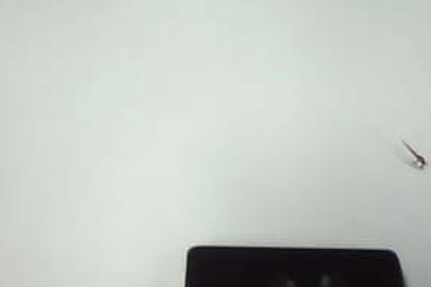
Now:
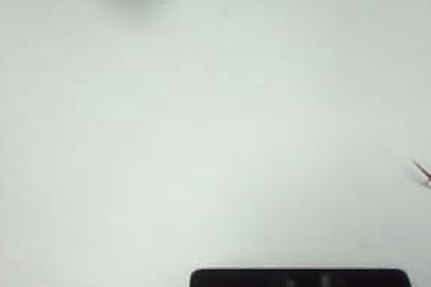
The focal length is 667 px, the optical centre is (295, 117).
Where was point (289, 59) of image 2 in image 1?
[282, 36]
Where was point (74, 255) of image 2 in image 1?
[69, 228]
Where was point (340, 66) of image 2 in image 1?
[333, 45]
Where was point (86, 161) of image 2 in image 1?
[80, 134]
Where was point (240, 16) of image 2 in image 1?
out of view
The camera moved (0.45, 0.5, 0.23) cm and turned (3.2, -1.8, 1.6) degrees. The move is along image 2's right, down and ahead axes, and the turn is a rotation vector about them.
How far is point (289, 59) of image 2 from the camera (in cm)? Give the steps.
Same point in image 1: (282, 36)
Lens distortion: small
With the camera's turn undone = (282, 36) rotated by (-3.2, 1.8, -1.6) degrees = (301, 74)
Disparity in y = 74 − 59 = 15 px
Pixels from centre = 74 − 117 = -43 px
Depth = (focal length × move down − pixels from centre × move ahead) / disparity = (667 × 0.5 − (-43) × 0.23) / 15 = (333.5 − (-9.89)) / 15 = 343.39 / 15 = 22.9 cm
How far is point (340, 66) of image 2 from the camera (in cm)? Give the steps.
Same point in image 1: (333, 45)
Lens distortion: small
With the camera's turn undone = (333, 45) rotated by (-3.2, 1.8, -1.6) degrees = (352, 81)
Disparity in y = 81 − 66 = 15 px
Pixels from centre = 81 − 117 = -36 px
Depth = (focal length × move down − pixels from centre × move ahead) / disparity = (667 × 0.5 − (-36) × 0.23) / 15 = (333.5 − (-8.28)) / 15 = 341.78 / 15 = 22.8 cm
